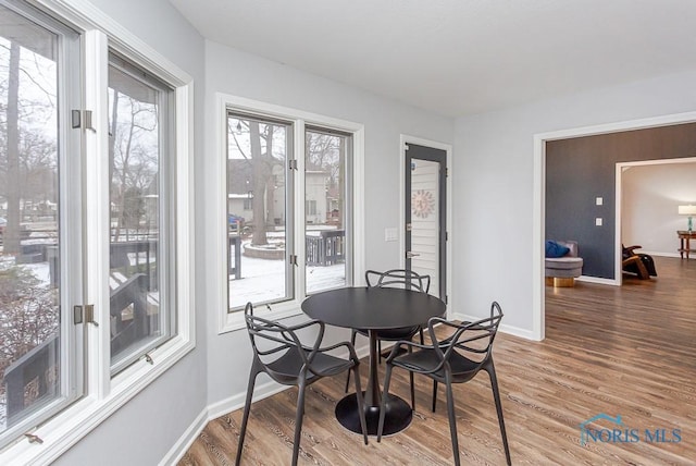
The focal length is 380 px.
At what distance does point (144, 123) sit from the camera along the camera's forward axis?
1.95 meters

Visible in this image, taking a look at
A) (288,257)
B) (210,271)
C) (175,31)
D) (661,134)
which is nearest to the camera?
(175,31)

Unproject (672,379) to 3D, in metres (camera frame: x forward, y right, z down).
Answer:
(2.98, 2.57, 1.16)

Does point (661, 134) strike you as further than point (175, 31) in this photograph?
Yes

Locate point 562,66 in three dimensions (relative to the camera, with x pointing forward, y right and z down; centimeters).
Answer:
(290, 165, -128)

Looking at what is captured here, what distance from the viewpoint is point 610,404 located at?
8.55ft

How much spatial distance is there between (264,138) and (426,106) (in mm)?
1955

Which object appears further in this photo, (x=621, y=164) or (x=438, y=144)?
(x=621, y=164)

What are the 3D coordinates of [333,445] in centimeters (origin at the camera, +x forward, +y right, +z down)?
(217, -8, 122)

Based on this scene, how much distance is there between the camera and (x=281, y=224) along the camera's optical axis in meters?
2.88

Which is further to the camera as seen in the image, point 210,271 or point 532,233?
point 532,233

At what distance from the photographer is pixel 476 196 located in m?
4.34

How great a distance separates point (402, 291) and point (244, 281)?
1.20 m

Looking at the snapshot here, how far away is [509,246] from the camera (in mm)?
4082

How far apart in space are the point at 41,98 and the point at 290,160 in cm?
169

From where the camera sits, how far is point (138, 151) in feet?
6.26

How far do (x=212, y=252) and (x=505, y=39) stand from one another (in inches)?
92.1

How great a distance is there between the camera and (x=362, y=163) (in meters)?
3.38

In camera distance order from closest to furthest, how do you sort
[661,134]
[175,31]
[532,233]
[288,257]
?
[175,31], [288,257], [532,233], [661,134]

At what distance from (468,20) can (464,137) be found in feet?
7.65

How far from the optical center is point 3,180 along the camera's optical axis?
1.21 metres

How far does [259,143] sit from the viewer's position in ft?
8.95

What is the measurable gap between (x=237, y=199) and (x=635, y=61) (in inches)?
121
